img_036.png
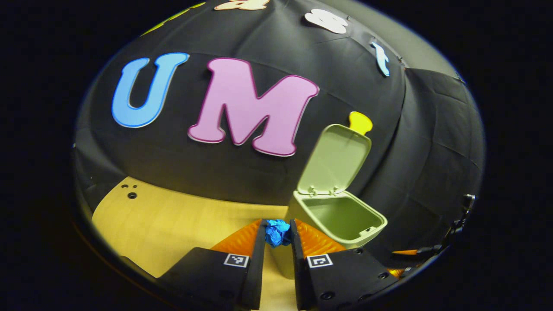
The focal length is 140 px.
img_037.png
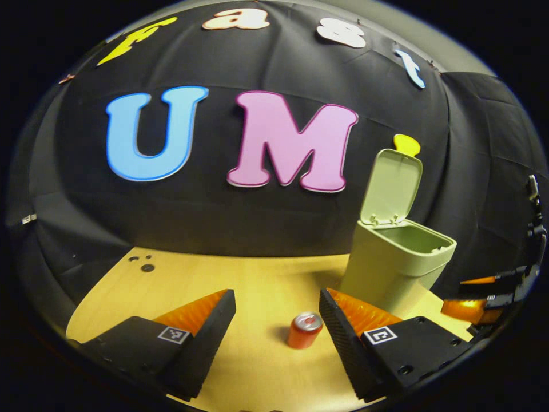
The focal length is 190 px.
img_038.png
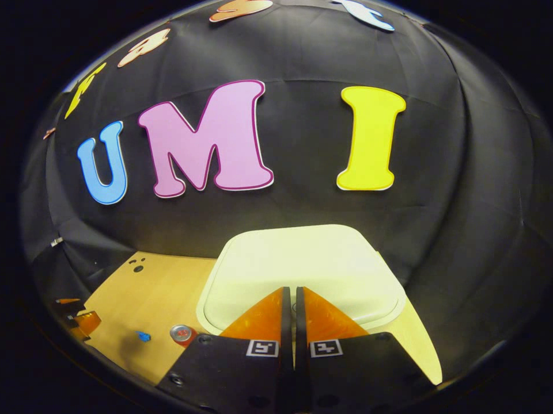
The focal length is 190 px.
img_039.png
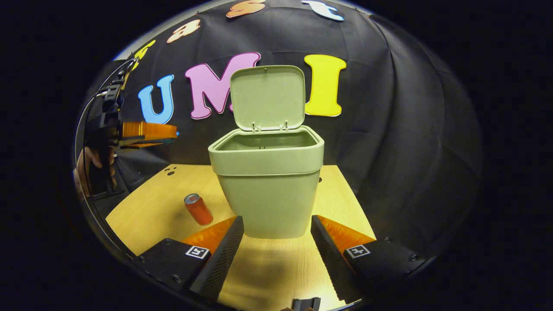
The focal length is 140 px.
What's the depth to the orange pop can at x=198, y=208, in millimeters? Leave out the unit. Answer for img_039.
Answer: 334
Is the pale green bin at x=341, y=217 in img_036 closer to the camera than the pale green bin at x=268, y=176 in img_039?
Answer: no
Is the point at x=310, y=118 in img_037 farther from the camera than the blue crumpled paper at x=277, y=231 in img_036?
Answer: yes
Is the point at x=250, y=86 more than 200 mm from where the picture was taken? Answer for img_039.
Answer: yes
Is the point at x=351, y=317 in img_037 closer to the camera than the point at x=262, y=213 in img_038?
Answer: yes
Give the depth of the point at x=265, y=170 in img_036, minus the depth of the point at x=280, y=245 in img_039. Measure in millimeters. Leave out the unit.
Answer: 199
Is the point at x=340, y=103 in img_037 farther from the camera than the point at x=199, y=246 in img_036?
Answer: yes
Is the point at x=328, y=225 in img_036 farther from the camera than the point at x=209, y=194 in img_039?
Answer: no
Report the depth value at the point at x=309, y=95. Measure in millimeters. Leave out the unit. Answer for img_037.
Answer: 439
